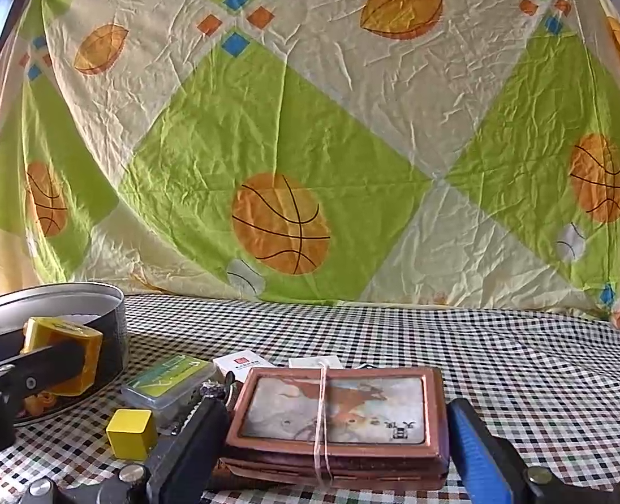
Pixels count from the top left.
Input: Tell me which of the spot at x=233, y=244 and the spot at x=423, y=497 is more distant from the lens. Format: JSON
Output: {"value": "spot at x=233, y=244"}
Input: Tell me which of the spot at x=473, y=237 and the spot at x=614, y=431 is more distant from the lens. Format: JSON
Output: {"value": "spot at x=473, y=237"}
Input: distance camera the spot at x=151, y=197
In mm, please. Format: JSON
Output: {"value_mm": 553}
